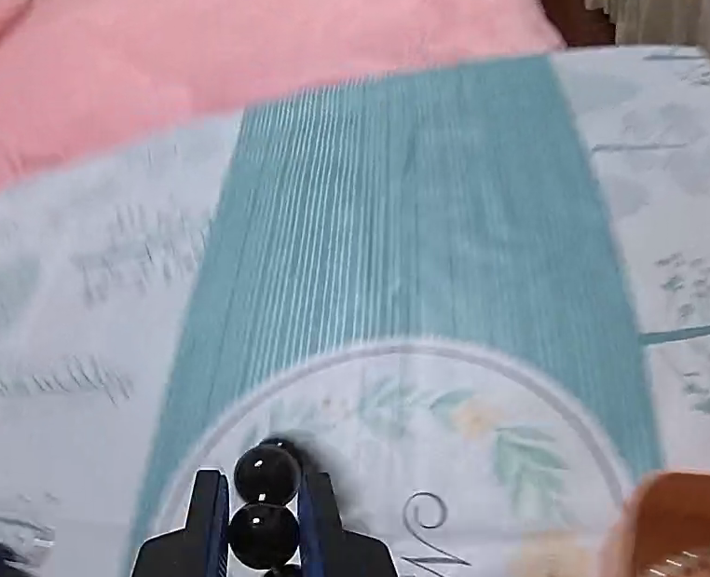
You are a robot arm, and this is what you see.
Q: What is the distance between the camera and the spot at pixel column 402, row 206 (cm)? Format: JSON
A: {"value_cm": 31.0}
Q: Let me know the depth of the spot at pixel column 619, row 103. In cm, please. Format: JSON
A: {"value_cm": 32.7}
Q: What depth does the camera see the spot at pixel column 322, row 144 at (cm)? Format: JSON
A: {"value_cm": 36.6}
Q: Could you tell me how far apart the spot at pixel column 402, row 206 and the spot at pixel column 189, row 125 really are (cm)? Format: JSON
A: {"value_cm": 21.3}
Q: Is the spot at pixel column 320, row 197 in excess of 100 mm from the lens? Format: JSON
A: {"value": true}
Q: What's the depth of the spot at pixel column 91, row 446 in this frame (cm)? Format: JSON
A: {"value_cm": 26.0}
